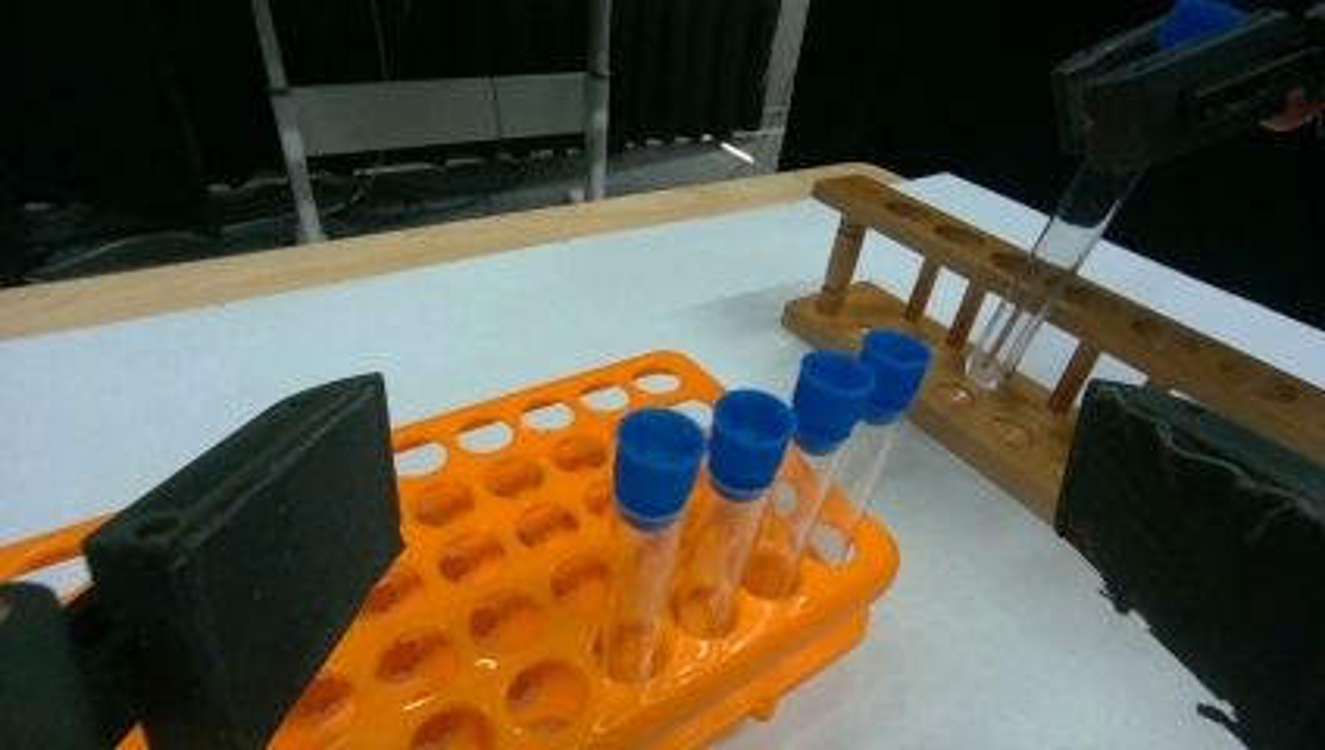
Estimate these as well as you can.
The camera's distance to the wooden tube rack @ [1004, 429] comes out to 306mm.
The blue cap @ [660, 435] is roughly 14mm across.
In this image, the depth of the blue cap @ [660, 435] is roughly 126mm.
